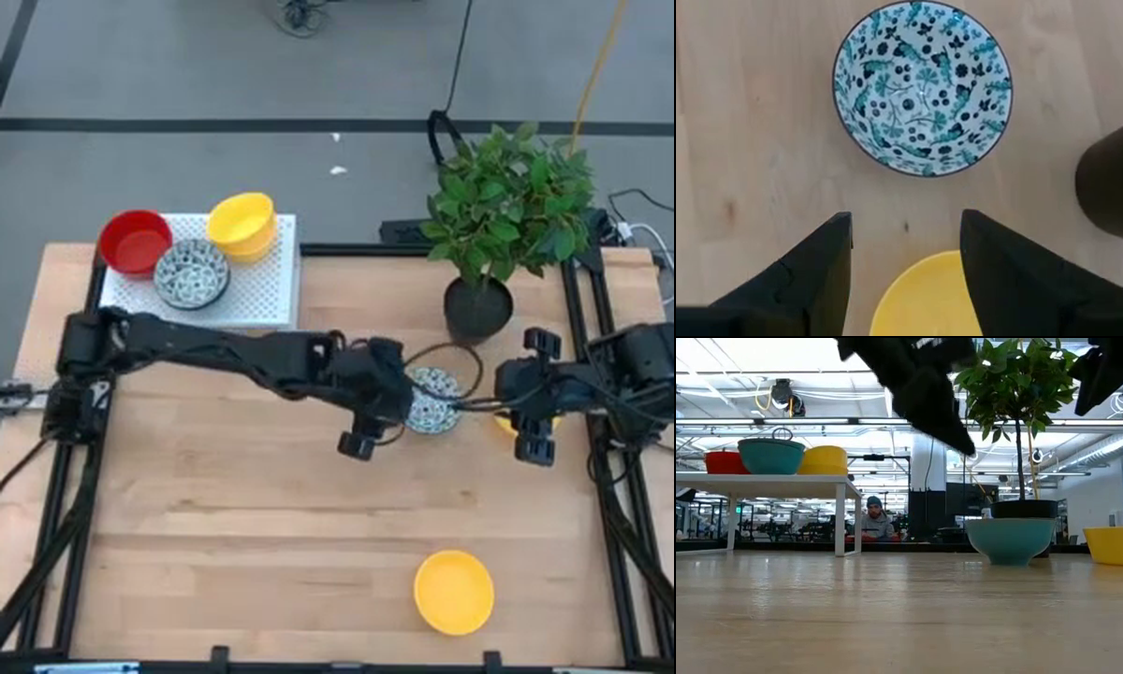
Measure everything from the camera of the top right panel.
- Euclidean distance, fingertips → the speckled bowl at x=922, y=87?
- 21 centimeters.
